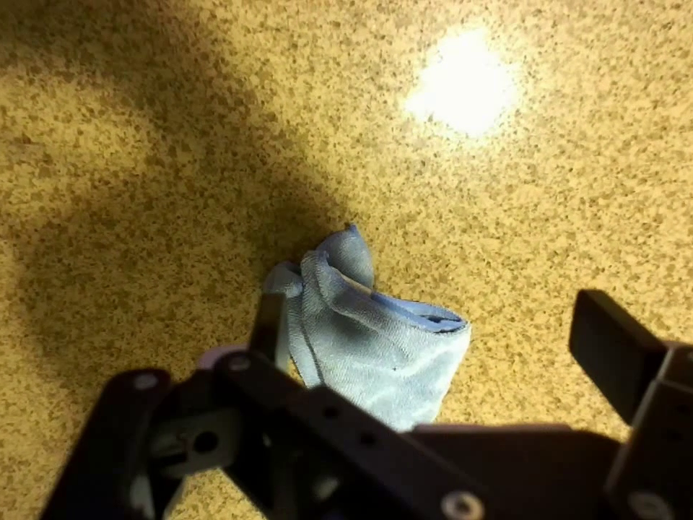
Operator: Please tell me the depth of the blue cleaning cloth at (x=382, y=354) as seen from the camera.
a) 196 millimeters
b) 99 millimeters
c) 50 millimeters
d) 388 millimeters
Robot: d
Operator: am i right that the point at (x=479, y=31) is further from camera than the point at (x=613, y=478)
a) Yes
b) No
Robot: a
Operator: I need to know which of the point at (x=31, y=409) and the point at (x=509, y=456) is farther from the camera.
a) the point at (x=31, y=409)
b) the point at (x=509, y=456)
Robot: a
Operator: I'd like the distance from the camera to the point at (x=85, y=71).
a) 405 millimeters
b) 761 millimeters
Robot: a
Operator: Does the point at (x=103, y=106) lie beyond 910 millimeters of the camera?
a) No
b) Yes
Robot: a
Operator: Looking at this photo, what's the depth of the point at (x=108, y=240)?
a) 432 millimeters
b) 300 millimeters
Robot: a
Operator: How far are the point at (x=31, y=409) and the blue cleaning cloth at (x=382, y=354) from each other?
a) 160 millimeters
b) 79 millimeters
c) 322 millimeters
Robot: c
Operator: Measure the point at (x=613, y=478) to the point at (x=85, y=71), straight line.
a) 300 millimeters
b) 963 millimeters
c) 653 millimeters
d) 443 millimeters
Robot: d
